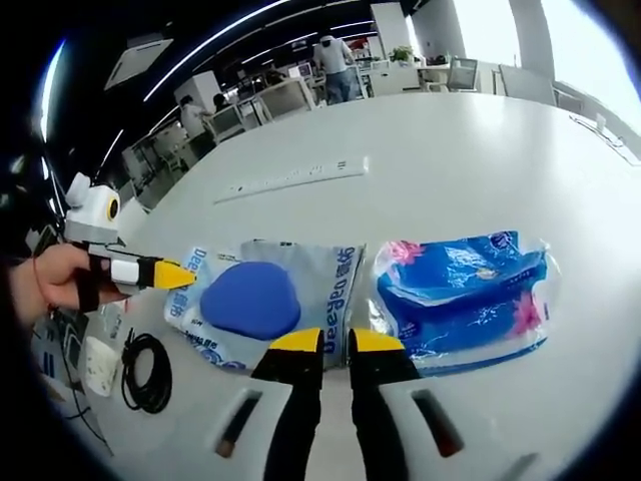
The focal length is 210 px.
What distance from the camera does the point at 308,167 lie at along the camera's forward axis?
1.137 feet

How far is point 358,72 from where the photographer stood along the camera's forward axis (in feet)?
6.835

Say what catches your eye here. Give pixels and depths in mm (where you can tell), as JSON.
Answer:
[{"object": "long white power strip", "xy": [290, 178], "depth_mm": 335}, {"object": "pale pack", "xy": [323, 285], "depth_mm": 161}, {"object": "white counter", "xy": [481, 159], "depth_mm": 241}, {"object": "clear-wrapped blue pack", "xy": [462, 293]}]

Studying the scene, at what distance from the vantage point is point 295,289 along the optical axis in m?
0.167

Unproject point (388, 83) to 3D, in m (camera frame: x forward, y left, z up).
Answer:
(2.175, -0.740, 1.946)

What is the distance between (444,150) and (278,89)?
172.9cm

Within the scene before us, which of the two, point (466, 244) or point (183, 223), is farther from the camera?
point (183, 223)

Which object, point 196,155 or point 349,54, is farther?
point 196,155

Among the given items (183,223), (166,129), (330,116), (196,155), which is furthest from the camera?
(166,129)

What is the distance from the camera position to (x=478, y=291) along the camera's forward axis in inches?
4.13

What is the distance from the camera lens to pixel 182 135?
3.585 metres

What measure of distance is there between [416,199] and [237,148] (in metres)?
0.660

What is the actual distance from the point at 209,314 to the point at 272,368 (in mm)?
139

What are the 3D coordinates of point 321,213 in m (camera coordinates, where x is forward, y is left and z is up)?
(0.248, 0.012, 0.023)

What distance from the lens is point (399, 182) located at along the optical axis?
251 millimetres

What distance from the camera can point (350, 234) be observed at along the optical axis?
0.211 metres

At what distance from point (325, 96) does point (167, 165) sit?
3956 millimetres

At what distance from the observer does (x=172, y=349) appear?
159 mm
